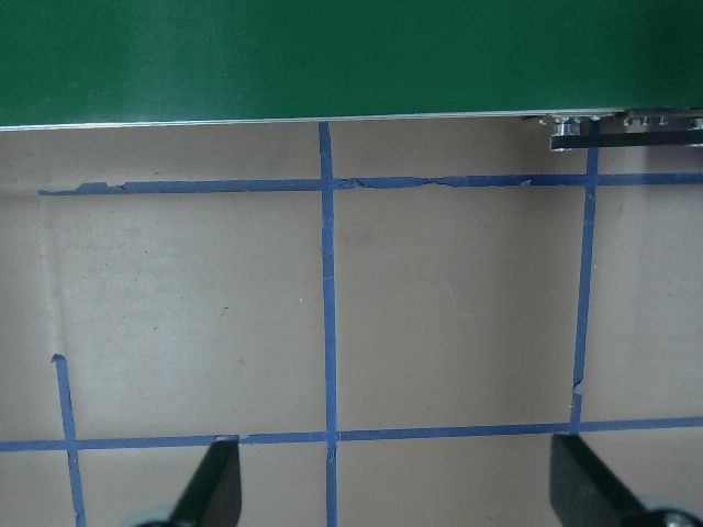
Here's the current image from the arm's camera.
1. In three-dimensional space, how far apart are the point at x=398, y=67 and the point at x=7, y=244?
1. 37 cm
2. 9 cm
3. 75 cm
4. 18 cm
1. 37 cm
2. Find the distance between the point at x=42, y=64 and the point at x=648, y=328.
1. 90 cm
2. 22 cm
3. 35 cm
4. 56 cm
4. 56 cm
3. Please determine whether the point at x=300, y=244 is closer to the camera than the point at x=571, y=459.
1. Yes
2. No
2. No
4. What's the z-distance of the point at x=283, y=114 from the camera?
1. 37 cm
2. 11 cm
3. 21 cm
1. 37 cm
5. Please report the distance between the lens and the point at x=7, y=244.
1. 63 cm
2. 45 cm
2. 45 cm
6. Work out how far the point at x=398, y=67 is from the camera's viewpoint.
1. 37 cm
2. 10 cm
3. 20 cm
1. 37 cm
